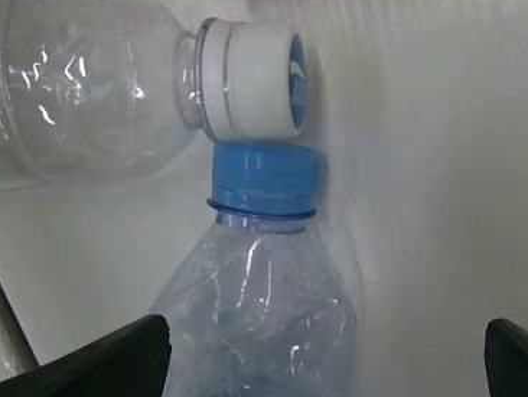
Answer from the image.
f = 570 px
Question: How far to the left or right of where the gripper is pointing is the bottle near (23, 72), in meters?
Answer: 0.107 meters left

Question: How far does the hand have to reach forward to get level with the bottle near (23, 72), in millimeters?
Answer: roughly 93 millimeters

